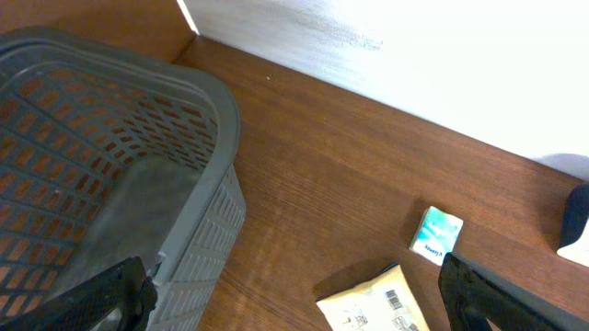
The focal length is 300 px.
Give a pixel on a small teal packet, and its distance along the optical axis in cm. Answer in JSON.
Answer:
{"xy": [437, 233], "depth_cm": 45.4}

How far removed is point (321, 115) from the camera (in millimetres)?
580

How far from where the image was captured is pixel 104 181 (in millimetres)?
490

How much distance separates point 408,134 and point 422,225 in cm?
17.4

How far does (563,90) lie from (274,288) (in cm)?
48.5

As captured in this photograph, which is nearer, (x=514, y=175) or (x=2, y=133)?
(x=2, y=133)

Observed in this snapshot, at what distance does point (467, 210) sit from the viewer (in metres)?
0.491

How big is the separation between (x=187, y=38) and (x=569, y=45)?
0.670 meters

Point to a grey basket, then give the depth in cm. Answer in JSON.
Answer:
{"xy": [138, 165], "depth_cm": 53.5}

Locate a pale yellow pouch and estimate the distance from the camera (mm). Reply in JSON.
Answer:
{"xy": [374, 303], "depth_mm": 422}

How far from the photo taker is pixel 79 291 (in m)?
0.072

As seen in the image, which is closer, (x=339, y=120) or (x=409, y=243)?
(x=409, y=243)

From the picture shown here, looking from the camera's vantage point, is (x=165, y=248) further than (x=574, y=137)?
No

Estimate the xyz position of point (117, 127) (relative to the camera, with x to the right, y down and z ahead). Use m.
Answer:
(-0.269, -0.059, 0.447)

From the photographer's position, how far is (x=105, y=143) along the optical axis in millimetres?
461

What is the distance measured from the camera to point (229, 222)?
0.397 meters

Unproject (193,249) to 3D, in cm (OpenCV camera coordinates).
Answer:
(-9.8, 7.9, 28.4)

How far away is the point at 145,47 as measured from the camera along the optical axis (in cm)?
57.9

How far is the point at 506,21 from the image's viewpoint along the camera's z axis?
0.345 metres

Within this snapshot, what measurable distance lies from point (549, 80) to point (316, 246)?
39.5cm
